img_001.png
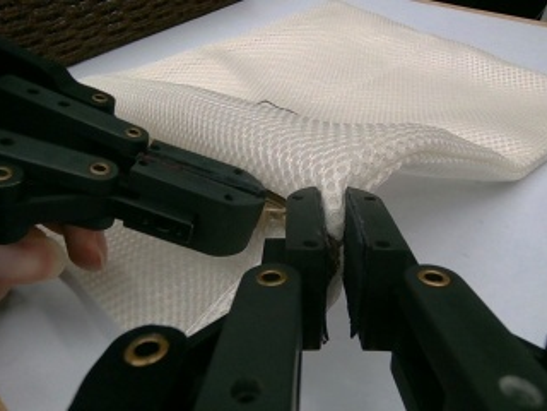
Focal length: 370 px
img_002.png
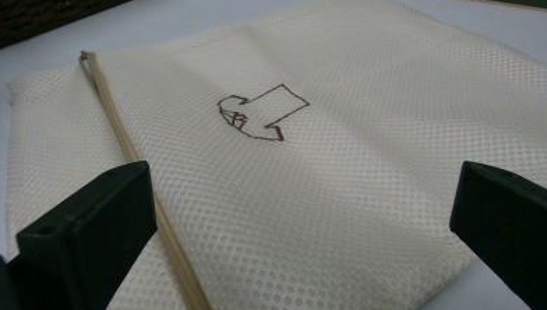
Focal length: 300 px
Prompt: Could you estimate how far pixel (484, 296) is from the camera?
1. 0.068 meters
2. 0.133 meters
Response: 2

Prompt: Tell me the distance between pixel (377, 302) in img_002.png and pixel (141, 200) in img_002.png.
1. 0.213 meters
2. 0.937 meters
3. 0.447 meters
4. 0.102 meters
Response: 4

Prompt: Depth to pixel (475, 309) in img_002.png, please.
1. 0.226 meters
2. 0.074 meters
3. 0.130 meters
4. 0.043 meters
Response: 3

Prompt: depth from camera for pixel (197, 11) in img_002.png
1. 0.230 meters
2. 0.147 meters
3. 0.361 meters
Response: 3

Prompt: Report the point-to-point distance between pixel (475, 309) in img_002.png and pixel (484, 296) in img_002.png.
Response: 0.008 meters

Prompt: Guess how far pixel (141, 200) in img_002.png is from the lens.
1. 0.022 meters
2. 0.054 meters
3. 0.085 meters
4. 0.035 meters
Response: 3

